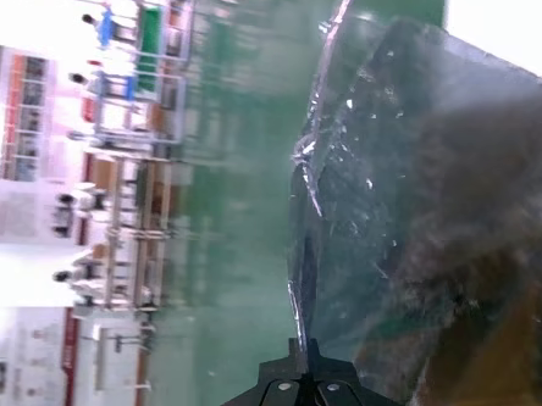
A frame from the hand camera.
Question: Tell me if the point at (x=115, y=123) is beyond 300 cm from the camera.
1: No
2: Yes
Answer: 2

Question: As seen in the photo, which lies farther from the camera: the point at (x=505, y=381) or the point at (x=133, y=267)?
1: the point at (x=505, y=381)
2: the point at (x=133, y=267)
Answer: 2

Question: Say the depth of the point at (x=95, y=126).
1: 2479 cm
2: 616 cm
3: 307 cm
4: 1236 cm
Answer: 2

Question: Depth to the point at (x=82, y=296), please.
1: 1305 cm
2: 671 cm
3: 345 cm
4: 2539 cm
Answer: 2

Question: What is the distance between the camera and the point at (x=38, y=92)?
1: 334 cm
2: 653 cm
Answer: 2

